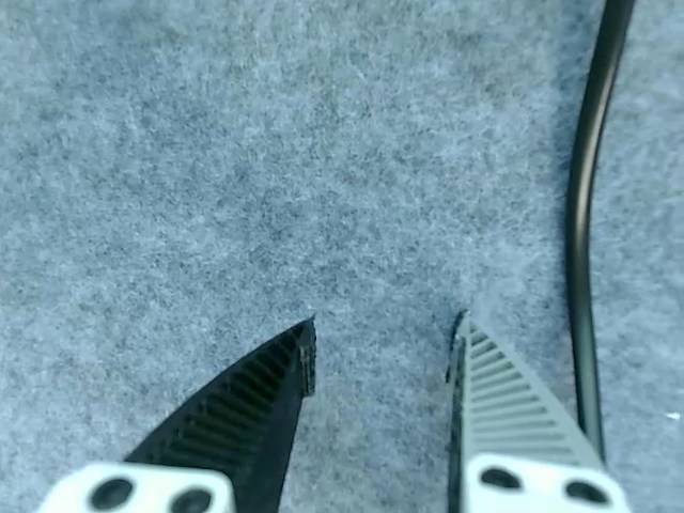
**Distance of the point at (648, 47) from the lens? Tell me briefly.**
11.3 cm.

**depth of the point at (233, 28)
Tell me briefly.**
Roughly 13.4 cm.

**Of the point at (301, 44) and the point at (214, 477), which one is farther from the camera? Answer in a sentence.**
The point at (301, 44) is the more distant one.

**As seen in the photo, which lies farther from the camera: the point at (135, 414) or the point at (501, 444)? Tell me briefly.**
The point at (135, 414), I'd say.

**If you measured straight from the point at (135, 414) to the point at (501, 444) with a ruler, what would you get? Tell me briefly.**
About 13.8 cm apart.

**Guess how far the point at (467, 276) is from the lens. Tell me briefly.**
Close to 13.3 cm.

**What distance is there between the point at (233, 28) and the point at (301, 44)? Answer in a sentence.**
My estimate is 2.0 cm.

